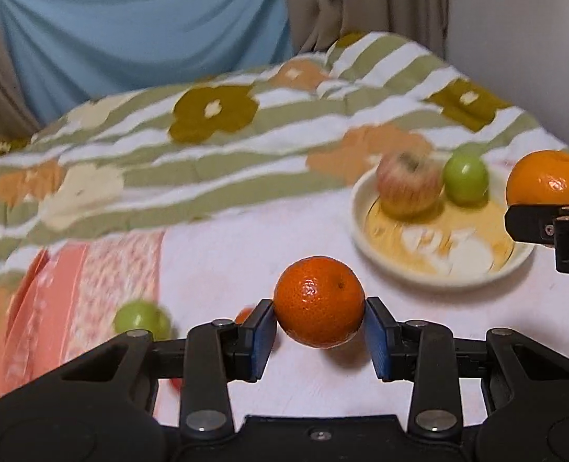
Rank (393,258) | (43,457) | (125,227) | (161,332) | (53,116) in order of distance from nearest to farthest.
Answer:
(43,457) < (161,332) < (393,258) < (125,227) < (53,116)

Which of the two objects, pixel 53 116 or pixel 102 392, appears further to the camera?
pixel 53 116

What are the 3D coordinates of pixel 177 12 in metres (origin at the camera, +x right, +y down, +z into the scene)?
(-0.437, -0.840, 1.308)

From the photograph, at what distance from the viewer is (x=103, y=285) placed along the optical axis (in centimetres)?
41.0

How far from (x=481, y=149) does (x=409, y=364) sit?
805 millimetres

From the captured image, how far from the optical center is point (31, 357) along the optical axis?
329mm

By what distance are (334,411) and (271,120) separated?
0.77 meters

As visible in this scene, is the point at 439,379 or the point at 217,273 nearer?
the point at 439,379

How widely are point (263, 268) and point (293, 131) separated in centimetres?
57.6

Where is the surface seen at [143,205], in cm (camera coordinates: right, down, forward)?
(-31.7, -5.6, 83.3)

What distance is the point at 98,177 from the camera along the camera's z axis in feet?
2.99

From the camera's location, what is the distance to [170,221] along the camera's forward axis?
78.9 cm

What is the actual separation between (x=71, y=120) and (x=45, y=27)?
1.509 feet

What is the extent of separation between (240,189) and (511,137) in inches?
24.03

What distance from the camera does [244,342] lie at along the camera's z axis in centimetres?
11.1

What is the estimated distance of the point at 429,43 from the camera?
1379mm

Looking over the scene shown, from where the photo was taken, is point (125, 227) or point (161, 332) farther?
point (125, 227)

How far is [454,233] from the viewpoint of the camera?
1.244 feet

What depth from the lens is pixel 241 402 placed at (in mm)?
292

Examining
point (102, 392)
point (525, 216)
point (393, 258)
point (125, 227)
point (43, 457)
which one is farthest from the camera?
point (125, 227)

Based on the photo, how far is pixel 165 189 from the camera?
2.779ft

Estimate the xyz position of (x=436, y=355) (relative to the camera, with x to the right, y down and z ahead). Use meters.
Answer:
(0.036, 0.030, 0.086)

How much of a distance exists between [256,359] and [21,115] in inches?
64.86
